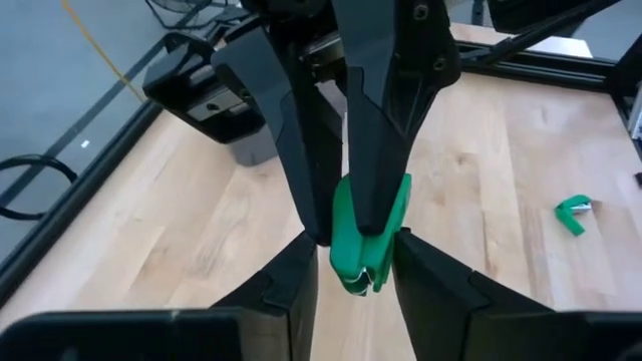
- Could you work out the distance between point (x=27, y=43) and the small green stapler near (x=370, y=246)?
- 2.937 metres
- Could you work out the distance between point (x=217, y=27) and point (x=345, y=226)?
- 0.653 metres
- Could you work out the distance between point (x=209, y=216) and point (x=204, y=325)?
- 0.380 metres
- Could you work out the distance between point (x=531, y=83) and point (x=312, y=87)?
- 0.591 metres
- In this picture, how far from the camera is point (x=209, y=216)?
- 0.393 metres
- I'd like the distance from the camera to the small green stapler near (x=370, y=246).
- 0.088 metres
